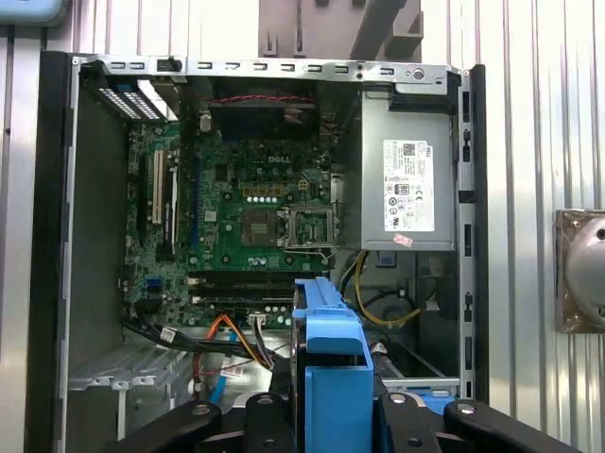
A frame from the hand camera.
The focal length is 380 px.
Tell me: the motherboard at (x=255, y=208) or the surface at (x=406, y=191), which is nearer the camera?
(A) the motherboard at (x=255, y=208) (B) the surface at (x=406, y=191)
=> B
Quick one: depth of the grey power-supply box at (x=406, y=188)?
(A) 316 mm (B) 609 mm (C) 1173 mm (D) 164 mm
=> A
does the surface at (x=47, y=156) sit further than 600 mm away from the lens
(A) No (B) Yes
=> A
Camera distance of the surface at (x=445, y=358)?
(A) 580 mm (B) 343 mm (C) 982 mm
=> B
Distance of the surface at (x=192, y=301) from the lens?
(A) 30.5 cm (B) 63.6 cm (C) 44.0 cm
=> C
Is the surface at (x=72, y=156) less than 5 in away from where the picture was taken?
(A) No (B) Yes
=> A
